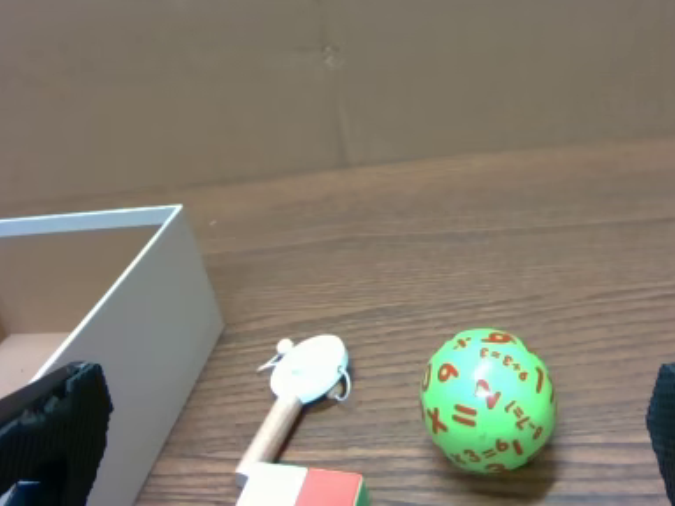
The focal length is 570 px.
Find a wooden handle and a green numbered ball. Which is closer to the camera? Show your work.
Wooden handle: at (283, 412), depth ~ 32.0 cm
Green numbered ball: at (487, 392), depth ~ 25.3 cm
Depths: 25.3 < 32.0
Closer: green numbered ball
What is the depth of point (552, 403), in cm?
26.7
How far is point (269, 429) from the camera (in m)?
0.31
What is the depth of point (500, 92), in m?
0.60
